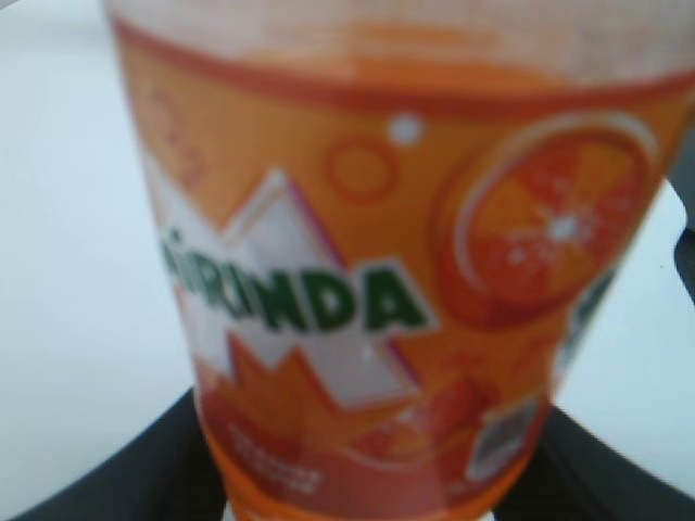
### If I'm looking through this camera, how far away is the spot at <1, 283>?
The camera is 24.8 centimetres from the spot at <1, 283>.

### For the spot at <1, 141> and the spot at <658, 271>, whose distance to the camera is larger?
The spot at <1, 141> lies farther out.

### For this image, determine the depth of the spot at <657, 420>.
It's 20.9 centimetres away.

### Judging by depth only, is the spot at <683, 350> nearer to the viewer than the spot at <32, 212>? Yes or no?
Yes.

### How much distance lies between the spot at <1, 141> and the spot at <1, 283>, point to point?
Looks like 12.8 centimetres.

### Quick one: depth of the spot at <622, 346>?
It's about 23.4 centimetres away.

